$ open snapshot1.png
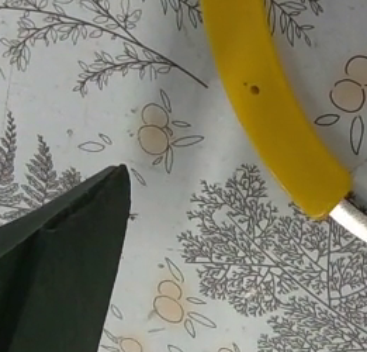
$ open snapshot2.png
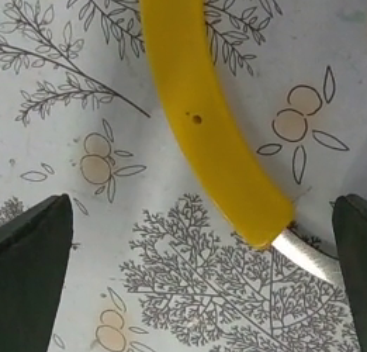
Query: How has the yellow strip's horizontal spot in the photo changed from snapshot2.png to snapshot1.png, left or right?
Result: Right
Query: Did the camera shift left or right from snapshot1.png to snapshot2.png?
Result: Right
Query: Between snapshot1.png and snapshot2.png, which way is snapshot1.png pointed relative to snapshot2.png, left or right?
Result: Left
